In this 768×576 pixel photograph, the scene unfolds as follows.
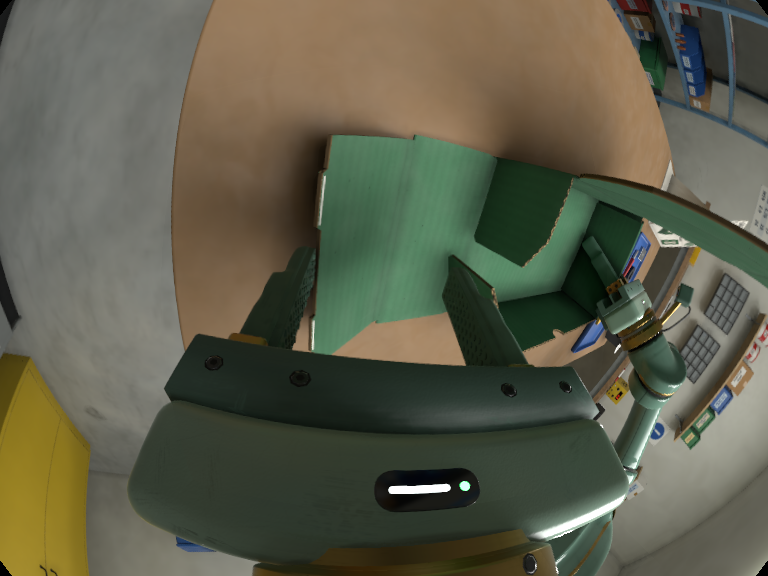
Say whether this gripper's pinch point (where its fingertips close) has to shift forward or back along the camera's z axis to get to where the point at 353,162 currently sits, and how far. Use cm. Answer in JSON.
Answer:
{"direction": "back", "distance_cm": 1.9}

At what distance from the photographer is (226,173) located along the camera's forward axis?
0.454 feet

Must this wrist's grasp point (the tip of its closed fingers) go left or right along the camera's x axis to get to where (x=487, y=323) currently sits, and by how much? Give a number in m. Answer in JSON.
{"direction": "right", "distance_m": 0.043}

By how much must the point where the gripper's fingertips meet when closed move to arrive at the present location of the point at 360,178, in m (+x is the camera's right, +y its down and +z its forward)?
(-0.012, -0.051, -0.008)

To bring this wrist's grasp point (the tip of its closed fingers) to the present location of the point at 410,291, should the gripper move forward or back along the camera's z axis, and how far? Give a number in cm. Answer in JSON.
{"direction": "forward", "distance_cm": 9.6}

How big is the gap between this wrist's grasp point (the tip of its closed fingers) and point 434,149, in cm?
10.2

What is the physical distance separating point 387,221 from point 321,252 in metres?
0.066

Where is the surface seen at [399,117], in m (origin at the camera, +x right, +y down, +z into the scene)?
(0.010, -0.111, 0.162)

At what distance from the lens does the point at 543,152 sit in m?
0.228

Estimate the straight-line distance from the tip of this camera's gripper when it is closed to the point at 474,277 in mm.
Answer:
94

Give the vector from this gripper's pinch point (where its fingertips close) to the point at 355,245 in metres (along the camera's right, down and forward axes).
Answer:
(-0.016, -0.018, 0.018)

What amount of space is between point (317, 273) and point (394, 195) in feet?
0.258

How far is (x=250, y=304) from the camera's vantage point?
0.630ft

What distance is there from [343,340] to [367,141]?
5.53 inches

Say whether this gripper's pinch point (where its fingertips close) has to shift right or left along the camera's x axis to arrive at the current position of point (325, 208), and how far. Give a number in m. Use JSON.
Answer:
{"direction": "left", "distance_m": 0.027}

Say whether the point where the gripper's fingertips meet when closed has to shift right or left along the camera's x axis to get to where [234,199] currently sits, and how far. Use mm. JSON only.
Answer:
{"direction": "left", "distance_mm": 89}

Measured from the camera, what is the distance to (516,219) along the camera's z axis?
19.3 centimetres

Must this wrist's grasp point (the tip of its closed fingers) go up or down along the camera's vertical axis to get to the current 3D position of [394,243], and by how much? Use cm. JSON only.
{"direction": "up", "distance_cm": 2.6}

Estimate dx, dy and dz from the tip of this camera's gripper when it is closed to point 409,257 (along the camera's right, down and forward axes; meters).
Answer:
(0.022, -0.016, 0.075)

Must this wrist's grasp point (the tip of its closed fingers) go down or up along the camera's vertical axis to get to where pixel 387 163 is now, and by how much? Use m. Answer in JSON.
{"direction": "up", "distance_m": 0.067}
